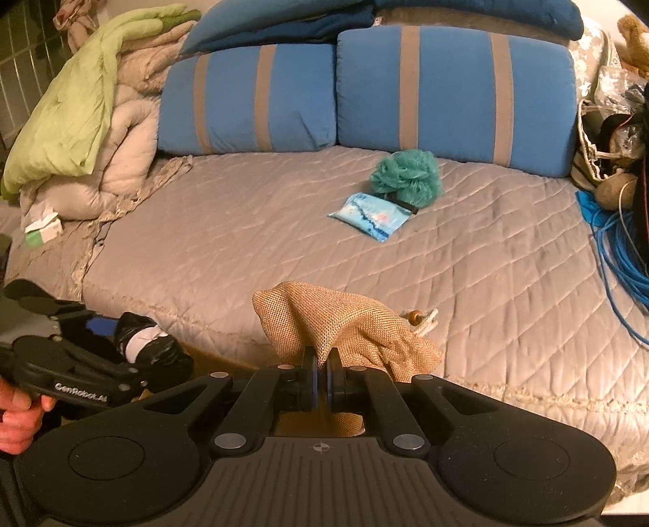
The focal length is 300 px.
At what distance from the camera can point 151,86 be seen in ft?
2.35

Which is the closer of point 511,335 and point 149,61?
point 511,335

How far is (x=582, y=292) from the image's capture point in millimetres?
292

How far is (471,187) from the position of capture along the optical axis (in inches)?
19.41

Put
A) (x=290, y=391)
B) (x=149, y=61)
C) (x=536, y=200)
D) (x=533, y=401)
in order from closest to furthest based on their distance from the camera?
(x=290, y=391)
(x=533, y=401)
(x=536, y=200)
(x=149, y=61)

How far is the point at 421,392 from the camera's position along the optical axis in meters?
0.08

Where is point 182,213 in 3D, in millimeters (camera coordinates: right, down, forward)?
(-294, -143, 588)

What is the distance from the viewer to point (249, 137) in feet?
2.42

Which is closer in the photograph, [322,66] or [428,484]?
[428,484]

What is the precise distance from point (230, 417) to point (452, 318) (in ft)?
0.97

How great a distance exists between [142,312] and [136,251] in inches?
6.36

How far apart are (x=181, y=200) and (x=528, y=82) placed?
815 millimetres

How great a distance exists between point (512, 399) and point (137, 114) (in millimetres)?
1044

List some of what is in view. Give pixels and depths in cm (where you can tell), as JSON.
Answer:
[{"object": "teal mesh bath sponge", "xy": [408, 176]}, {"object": "light-blue wet-wipe packet", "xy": [371, 216], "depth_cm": 44.8}, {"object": "grey quilted bed", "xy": [252, 243], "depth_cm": 46.3}]

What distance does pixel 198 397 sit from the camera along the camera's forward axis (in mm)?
78

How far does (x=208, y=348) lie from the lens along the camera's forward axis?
1.215ft

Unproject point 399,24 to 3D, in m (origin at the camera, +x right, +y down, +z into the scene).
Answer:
(0.182, -0.591, 0.498)

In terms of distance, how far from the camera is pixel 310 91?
2.079 ft
